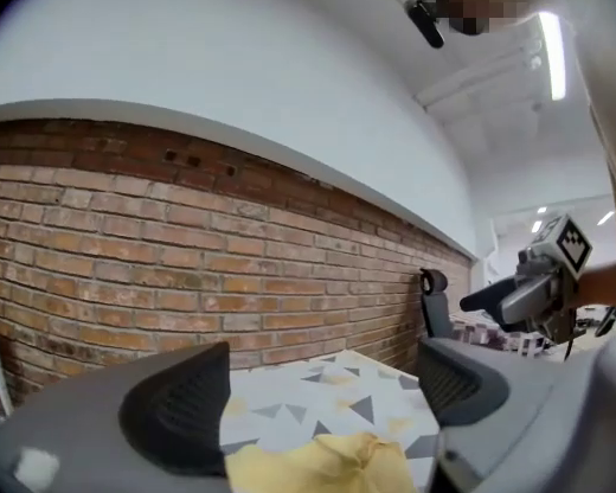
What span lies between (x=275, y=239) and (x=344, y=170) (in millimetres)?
338

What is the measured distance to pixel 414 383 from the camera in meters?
0.380

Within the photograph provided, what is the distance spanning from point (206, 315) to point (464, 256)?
2.728 metres

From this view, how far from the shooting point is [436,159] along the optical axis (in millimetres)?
1199

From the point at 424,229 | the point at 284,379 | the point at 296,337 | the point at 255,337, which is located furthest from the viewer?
the point at 424,229

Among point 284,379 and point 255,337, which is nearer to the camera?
point 284,379

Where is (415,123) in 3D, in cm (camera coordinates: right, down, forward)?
(79.1, -94.7, 107.1)

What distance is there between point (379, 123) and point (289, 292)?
2.990 ft

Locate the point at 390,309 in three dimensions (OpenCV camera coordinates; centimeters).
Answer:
(43.7, 33.7, 85.3)

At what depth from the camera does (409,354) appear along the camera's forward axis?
0.924 meters

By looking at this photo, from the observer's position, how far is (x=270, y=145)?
1.564 feet

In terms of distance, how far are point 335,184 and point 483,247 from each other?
2655 millimetres

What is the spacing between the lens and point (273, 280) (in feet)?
1.839

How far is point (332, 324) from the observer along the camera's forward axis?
654 mm

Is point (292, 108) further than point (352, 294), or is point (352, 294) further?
point (352, 294)

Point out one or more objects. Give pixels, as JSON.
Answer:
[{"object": "brick wall", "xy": [116, 275]}, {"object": "towel", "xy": [323, 478]}]

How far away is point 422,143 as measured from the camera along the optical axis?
1072 mm

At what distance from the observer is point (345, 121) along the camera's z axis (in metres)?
0.631
